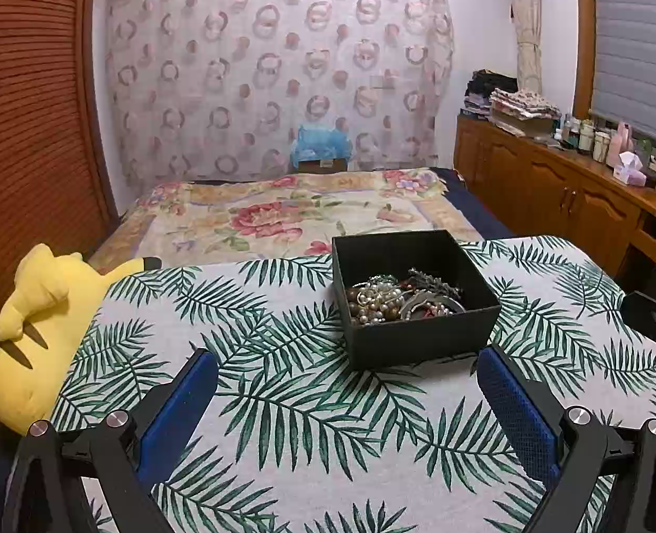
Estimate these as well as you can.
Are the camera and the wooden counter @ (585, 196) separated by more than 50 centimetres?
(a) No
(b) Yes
(b)
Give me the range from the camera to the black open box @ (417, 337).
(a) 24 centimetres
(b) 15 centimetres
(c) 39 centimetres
(a)
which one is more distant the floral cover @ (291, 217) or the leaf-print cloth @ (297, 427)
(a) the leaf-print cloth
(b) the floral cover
(b)
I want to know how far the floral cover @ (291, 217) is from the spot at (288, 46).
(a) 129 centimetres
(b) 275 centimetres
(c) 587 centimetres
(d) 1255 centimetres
(a)
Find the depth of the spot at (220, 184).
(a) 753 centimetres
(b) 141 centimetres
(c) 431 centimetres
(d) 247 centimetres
(b)
